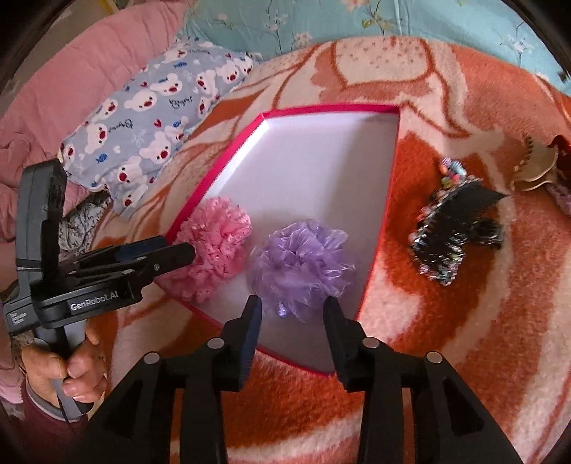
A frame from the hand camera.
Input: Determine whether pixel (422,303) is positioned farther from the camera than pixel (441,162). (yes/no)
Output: No
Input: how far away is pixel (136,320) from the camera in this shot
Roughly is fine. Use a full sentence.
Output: The estimated depth of pixel (136,320) from the camera is 19 centimeters.
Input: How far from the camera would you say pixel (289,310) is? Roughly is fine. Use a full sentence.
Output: From the look of it, pixel (289,310) is 15 centimeters from the camera.
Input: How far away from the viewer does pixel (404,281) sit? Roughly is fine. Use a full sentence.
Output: The range from the camera to pixel (404,281) is 15 centimeters.
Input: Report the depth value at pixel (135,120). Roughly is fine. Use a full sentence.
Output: The distance from the camera to pixel (135,120) comes out to 32 centimeters.
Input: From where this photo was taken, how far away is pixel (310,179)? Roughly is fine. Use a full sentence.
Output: The estimated depth of pixel (310,179) from the camera is 22 centimeters.
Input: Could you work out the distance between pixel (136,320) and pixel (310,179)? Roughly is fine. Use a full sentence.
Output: Measured in 3D, the distance from pixel (136,320) to pixel (310,179) is 25 centimeters.
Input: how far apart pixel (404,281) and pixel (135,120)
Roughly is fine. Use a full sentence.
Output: The distance of pixel (404,281) from pixel (135,120) is about 52 centimeters.
